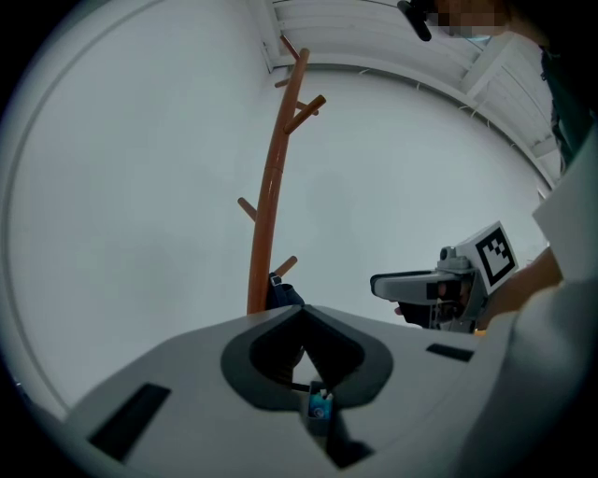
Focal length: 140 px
**Question:** Please compute the straight-line distance between the point at (x=268, y=245) and the stand at (x=272, y=187). Use centimetres.
**Answer:** ~9.2 centimetres

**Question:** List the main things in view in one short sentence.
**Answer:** There is a brown coat stand, white walls, a white ceiling with beams, a hand-held gripper with a black-and-white square marker, and part of a person.

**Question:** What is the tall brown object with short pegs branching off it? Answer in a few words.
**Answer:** A coat stand

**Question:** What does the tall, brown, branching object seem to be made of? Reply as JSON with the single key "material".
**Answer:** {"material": "wood"}

**Question:** Looking at this photo, what's the depth of the point at (x=268, y=245), in centimetres?
**Answer:** ~21.4 centimetres

